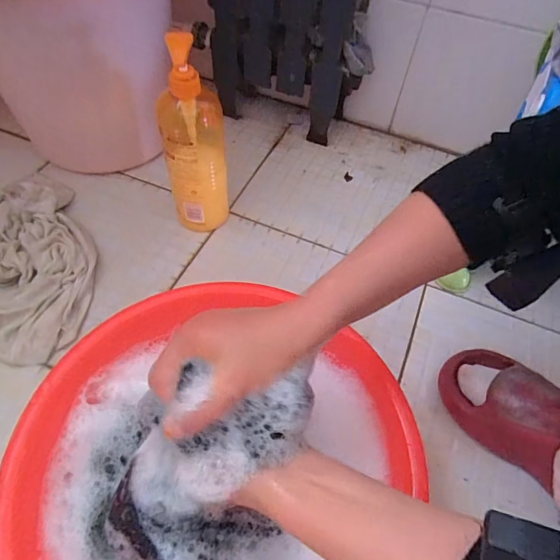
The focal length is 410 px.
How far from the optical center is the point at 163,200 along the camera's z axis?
65.8 centimetres

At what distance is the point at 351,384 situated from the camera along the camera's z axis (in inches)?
16.51

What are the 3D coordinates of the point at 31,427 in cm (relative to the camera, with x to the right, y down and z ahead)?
(-21.0, 12.5, 34.7)

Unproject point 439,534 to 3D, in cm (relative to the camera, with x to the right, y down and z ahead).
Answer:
(9.0, 14.3, 23.0)

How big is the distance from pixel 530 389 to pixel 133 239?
0.54m

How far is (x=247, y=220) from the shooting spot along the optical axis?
2.101 ft

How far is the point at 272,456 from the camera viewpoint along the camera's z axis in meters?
0.28

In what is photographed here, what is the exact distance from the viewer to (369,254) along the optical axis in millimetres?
294

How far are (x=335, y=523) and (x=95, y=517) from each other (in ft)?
0.70

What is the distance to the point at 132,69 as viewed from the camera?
541mm

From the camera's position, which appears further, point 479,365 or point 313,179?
point 313,179

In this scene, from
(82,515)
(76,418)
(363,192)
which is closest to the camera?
(82,515)

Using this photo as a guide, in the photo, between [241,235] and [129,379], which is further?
[241,235]

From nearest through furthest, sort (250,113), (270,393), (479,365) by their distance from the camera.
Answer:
(270,393) → (479,365) → (250,113)

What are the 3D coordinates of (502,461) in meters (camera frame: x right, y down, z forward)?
(0.250, 0.205, 0.460)

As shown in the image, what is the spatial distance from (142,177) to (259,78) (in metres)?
0.26

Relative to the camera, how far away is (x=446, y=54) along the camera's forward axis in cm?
66.8

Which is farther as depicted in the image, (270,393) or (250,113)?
(250,113)

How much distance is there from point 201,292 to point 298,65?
0.45 metres

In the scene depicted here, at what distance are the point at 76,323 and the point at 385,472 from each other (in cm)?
40.1

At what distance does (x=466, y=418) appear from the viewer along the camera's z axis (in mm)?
459

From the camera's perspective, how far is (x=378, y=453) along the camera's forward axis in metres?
0.37

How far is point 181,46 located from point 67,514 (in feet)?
1.51
